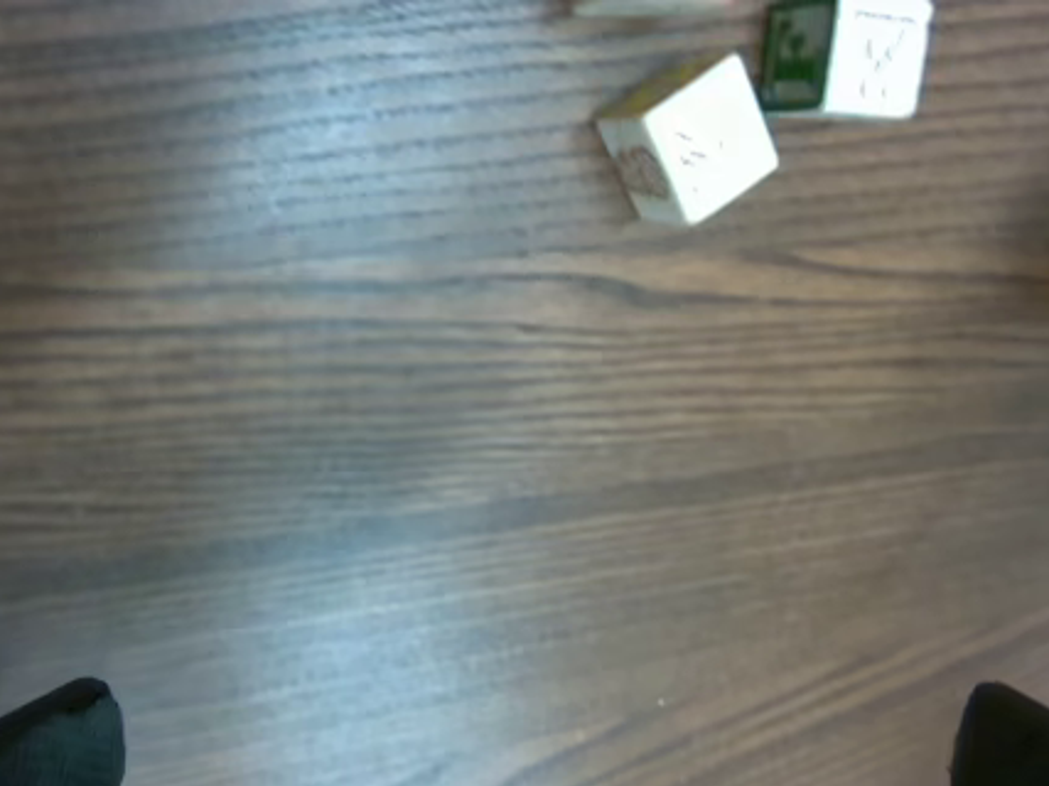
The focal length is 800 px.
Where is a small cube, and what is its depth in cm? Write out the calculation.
Position in the image: (689, 143)
Edge pixels: (623, 175), (760, 110)
Span in pixels = sqrt((760 - 623)**2 + (175 - 110)**2) = 152 px
True span ~ 3.7 cm
Depth = focal length * true span / span in pixels = 800 * 3.7 / 152 = 19.5 cm
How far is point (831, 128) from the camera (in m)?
0.242
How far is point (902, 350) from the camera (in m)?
0.280
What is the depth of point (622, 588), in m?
0.269
